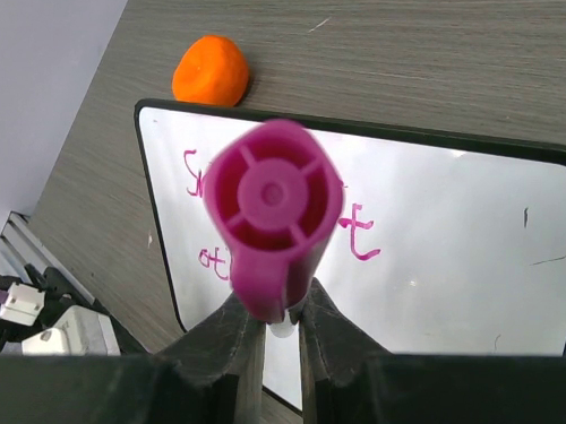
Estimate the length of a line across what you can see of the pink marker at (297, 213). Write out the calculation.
True span ≈ 1.9 cm
Edge pixels: (223, 238), (342, 199)
Span in the image = √((342 - 223)² + (238 - 199)²) = 125 px
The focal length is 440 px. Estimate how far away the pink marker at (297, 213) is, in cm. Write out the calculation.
Depth = focal length × true span / span in the image = 440 × 1.9 / 125 = 6.7 cm
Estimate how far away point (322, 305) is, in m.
0.110
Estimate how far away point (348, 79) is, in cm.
39.3
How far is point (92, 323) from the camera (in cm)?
25.7
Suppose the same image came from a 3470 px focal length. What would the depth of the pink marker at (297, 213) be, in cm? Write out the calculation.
Depth = focal length × true span / span in the image = 3470 × 1.9 / 125 = 52.7 cm
